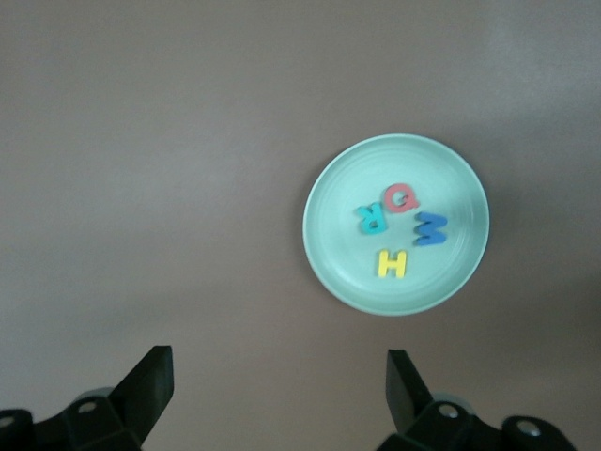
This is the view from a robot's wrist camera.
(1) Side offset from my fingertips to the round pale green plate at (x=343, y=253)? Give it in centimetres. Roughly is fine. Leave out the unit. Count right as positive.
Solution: 6
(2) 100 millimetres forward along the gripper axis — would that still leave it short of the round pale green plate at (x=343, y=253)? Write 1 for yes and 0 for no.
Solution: 1
